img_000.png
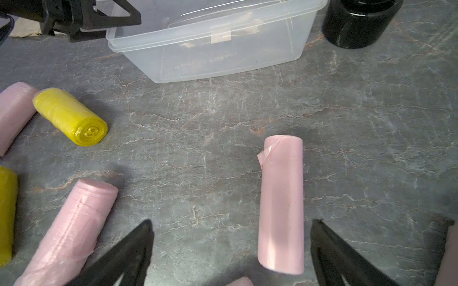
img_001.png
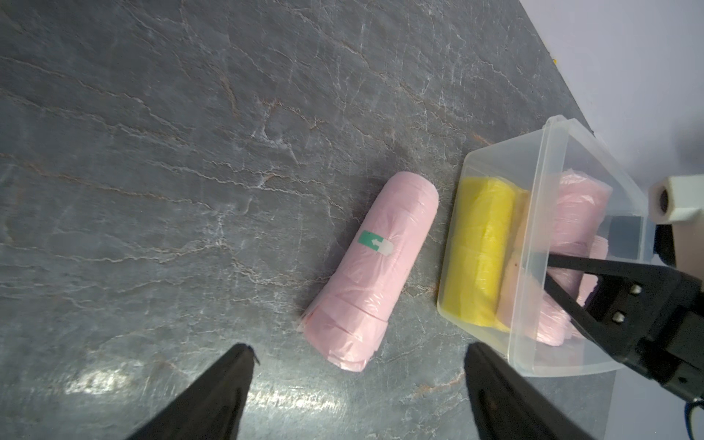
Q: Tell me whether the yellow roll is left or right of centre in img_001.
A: right
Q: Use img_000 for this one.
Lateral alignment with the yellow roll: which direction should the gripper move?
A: left
